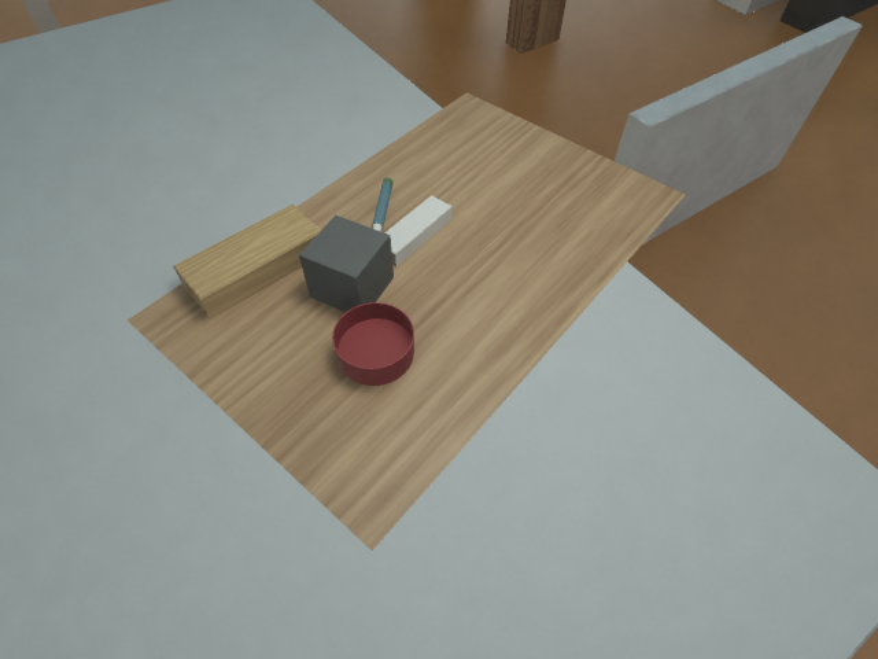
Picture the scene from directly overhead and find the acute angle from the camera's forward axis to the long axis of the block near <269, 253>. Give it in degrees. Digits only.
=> 48
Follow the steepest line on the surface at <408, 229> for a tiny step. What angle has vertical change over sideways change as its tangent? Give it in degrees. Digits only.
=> 1
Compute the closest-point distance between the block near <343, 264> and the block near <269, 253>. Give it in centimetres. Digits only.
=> 1.7
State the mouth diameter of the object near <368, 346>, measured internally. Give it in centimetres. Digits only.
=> 6.3
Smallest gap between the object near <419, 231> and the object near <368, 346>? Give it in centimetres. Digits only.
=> 6.5
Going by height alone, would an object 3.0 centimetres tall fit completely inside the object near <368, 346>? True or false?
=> false
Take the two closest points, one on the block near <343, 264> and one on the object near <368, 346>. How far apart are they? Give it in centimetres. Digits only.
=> 0.5
